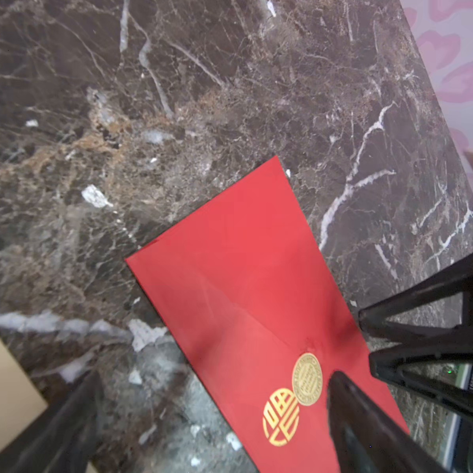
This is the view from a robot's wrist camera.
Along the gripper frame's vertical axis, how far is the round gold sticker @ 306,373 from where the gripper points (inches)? down 1.9 inches
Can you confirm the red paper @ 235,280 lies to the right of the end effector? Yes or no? yes
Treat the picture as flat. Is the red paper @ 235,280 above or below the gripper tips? above
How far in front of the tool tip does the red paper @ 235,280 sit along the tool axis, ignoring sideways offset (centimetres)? 5.2 centimetres
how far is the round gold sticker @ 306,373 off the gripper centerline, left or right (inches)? right 2.2 inches
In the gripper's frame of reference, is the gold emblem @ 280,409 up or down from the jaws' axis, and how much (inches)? down 2.1 inches
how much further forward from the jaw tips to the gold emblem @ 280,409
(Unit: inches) 1.0 inches
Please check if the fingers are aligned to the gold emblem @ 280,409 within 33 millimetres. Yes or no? no
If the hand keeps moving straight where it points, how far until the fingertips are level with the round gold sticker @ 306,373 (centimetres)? 4.2 centimetres
